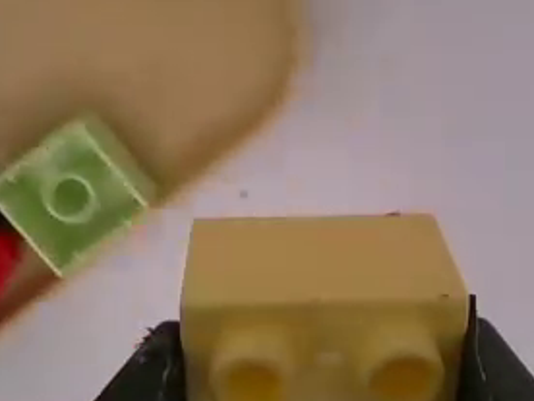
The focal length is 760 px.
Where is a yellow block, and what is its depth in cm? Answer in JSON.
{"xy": [322, 322], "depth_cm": 8.4}
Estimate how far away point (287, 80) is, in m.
0.219
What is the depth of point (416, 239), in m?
0.099
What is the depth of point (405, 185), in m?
0.234
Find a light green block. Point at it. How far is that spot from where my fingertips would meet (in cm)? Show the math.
Where the fingertips would meet: at (306, 366), depth: about 9.5 cm
Light green block: at (68, 192), depth: about 20.4 cm
Forward = object depth - fingertip depth = 20.4 - 9.5 = 10.9 cm
Right of the fingertips: about -6.4 cm
Down from the fingertips: about -0.7 cm
Straight-line distance = sqrt(forward^2 + right^2 + down^2) = sqrt(10.9^2 + (-6.4)^2 + (-0.7)^2) = 12.7 cm
